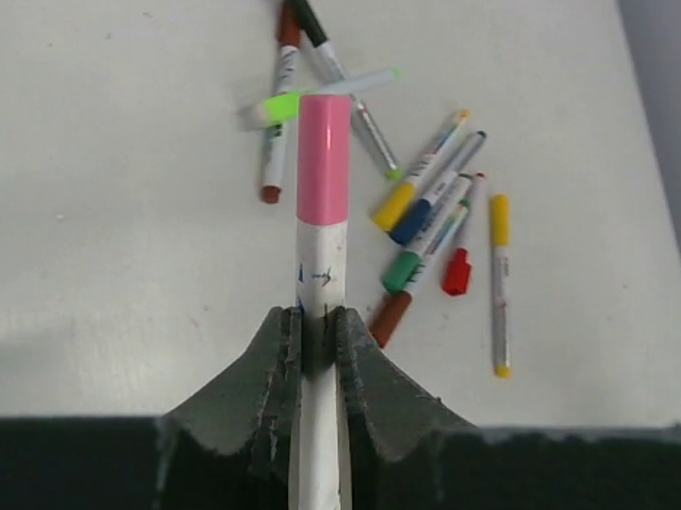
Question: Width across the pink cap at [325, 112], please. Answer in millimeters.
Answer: 12 mm

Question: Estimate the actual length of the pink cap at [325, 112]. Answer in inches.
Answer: 1.2 in

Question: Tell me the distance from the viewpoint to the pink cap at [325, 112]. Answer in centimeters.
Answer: 13.0 cm

